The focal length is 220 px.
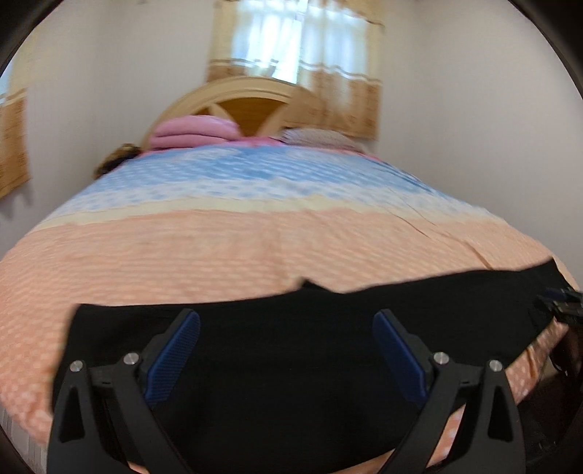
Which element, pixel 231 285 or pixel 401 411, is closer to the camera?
pixel 401 411

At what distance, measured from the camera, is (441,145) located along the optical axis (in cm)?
144.5

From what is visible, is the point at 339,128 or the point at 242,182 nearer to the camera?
the point at 242,182

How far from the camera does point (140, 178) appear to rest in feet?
2.02

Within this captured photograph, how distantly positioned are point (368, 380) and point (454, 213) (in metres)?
0.64

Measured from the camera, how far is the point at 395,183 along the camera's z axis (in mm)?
757

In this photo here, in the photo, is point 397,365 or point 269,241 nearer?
point 397,365

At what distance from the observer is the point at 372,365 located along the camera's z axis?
15.1 cm

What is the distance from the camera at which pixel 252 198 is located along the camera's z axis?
480 millimetres

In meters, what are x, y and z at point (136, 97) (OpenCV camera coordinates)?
(-1.286, -1.315, 1.276)

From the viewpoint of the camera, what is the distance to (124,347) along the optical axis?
13.2cm

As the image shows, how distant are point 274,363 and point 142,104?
215.3cm

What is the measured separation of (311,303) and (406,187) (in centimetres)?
75.2

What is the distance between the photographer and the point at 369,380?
141 mm

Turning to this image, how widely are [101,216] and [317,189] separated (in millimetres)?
539

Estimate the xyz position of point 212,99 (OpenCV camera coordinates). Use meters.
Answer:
(-0.571, -1.194, 1.424)

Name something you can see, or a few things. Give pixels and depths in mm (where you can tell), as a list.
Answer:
- wooden headboard (251, 109): 1525 mm
- bed (255, 241): 336 mm
- curtained window (295, 44)
- grey pillow (321, 139): 1469 mm

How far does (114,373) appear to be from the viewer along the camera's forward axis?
0.166 ft
